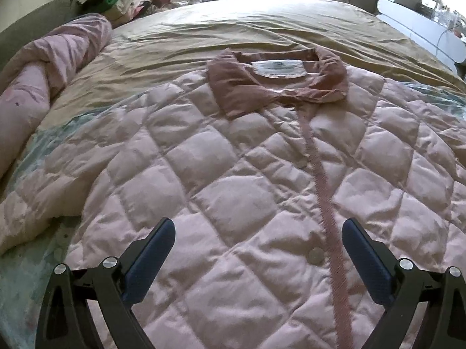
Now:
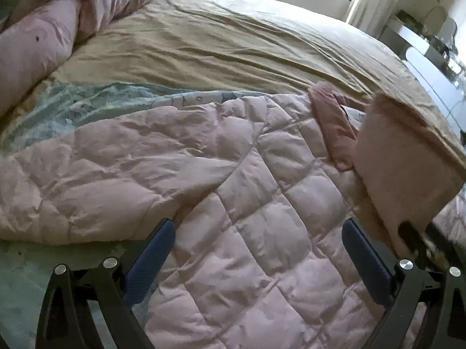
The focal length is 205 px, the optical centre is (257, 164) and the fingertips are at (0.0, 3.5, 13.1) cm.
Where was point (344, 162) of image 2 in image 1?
[236, 108]
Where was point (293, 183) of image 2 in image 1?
[174, 145]
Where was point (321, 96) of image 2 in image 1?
[216, 60]
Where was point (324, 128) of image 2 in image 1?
[214, 86]
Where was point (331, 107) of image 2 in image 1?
[223, 65]
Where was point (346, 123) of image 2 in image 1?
[243, 73]
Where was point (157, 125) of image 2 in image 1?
[83, 134]
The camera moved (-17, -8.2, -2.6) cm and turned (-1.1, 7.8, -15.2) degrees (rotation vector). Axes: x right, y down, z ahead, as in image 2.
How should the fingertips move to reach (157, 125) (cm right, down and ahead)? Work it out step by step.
In image 1: (83, 134)
Lens distortion: too large to triangulate
Depth ≈ 23.4 cm
Right of the camera ≈ -12.7 cm
Down from the camera ≈ -5.0 cm
From the fingertips = (right, down, depth) - fingertips = (-12.7, -5.0, 23.4) - (0.0, 3.5, 13.1) = (-12.7, -8.5, 10.3) cm
Between the fingers? no
